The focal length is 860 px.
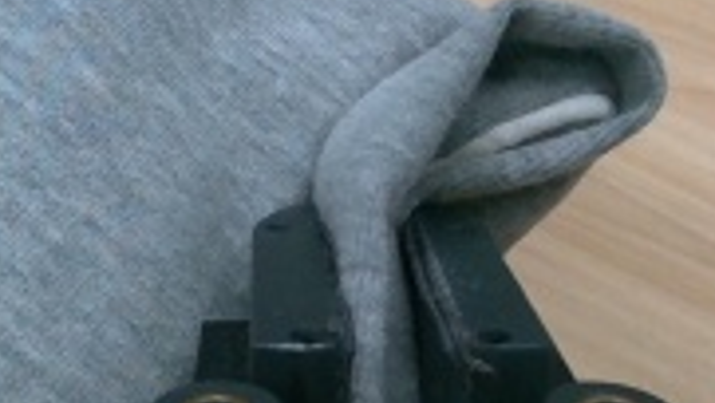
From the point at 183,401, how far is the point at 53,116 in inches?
2.05

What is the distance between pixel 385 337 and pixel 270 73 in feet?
0.15

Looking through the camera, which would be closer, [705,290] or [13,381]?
[13,381]

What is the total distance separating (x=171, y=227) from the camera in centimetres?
10.3

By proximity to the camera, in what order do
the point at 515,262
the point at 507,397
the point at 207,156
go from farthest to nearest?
1. the point at 515,262
2. the point at 207,156
3. the point at 507,397

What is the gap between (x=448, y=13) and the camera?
0.12 m

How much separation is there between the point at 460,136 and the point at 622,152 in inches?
6.96

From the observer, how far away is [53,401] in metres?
0.09

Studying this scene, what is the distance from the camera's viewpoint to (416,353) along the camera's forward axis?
0.289 ft

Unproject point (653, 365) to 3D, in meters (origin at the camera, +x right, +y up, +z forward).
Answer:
(0.078, -0.043, 0.233)

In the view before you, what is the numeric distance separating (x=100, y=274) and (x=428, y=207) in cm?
3.9

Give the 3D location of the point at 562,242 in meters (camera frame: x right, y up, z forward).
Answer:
(0.058, -0.012, 0.252)

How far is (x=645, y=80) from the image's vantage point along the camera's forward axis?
115 mm

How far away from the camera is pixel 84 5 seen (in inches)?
4.49

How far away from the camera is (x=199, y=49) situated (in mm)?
116

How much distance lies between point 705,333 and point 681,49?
107mm

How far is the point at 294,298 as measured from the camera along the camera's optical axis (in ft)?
0.27

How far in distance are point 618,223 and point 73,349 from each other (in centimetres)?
19.6

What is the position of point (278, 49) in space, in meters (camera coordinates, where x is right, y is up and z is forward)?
(-0.011, 0.021, 0.119)

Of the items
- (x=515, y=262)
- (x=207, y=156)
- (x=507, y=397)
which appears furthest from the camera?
(x=515, y=262)

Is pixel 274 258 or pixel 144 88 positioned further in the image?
pixel 144 88

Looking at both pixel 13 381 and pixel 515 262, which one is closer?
pixel 13 381

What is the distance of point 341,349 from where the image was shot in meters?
0.08
